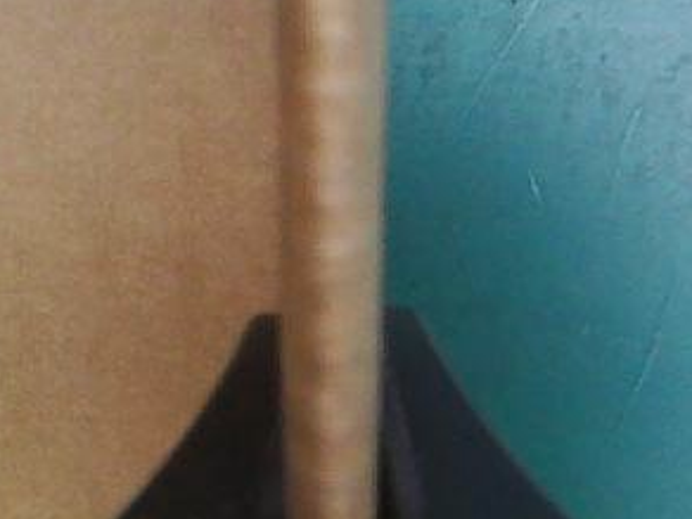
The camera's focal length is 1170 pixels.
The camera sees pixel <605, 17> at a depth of 34 centimeters.
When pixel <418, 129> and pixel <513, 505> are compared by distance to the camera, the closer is pixel <513, 505>.
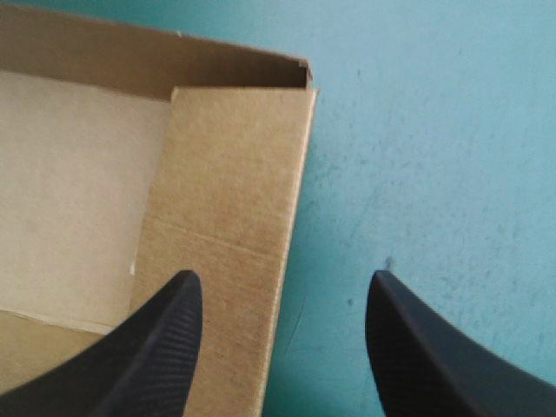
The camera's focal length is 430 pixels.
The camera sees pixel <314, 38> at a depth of 34 centimeters.
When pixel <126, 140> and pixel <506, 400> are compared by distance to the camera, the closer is pixel <506, 400>.
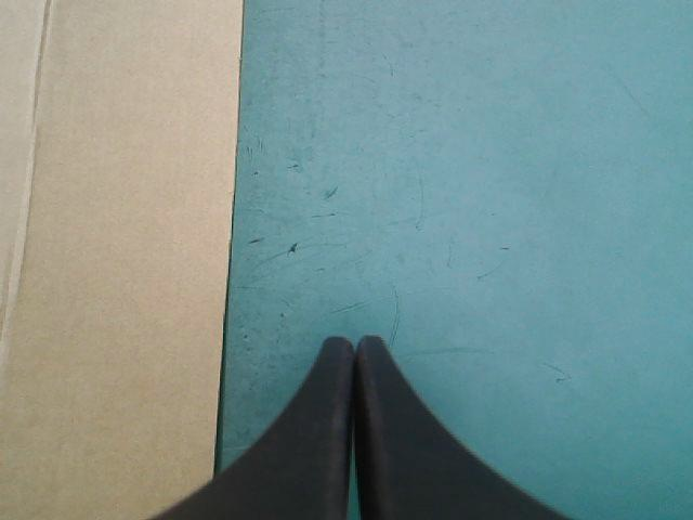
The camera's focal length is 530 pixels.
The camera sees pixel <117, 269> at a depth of 25 centimeters.
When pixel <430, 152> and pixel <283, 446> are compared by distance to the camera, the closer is pixel <283, 446>.
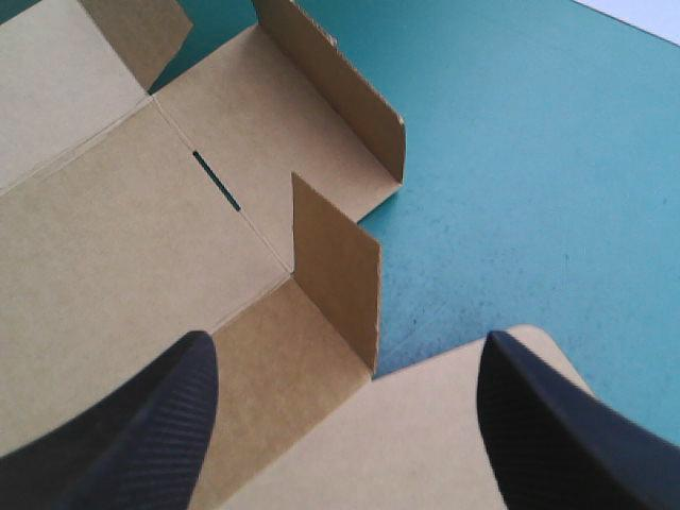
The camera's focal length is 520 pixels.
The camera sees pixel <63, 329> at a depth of 35 centimeters.
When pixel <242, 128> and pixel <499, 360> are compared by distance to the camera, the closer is pixel <499, 360>.
